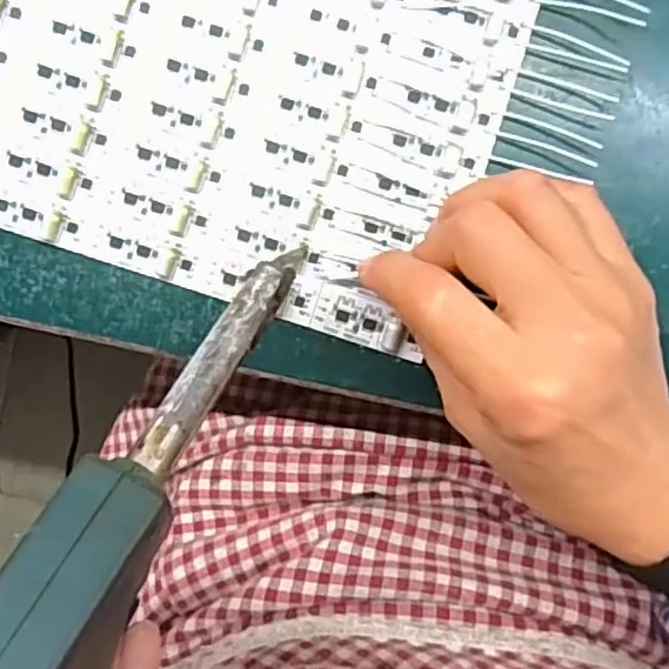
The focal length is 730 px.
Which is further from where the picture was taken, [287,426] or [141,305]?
[287,426]

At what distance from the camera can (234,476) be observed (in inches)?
14.47

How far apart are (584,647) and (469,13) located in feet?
0.887

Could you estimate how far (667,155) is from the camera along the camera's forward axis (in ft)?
0.948

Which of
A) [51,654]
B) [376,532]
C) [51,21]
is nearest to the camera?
[51,654]

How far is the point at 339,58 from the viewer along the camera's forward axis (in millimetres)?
274

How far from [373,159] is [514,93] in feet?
0.199

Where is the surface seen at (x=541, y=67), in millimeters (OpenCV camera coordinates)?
(81, -105, 281)

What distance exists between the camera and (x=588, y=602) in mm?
334

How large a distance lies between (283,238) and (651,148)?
0.149 metres

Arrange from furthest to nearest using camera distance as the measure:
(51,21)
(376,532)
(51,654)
(376,532) > (51,21) > (51,654)

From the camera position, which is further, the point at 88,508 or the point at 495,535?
the point at 495,535

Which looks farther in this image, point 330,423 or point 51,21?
point 330,423

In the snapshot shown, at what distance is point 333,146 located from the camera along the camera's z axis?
279 mm

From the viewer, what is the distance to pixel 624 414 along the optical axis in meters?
0.228

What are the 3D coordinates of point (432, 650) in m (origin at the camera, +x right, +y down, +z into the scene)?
(0.040, 0.130, 0.319)

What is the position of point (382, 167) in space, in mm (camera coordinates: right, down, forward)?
(19, -66, 281)

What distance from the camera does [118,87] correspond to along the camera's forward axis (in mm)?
270

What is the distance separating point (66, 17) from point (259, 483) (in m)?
0.230

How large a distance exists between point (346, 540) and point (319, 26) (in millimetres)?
221

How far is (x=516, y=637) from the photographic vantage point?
329mm

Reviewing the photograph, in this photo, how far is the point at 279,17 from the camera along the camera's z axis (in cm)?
27.1

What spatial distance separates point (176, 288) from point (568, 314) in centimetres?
14.7
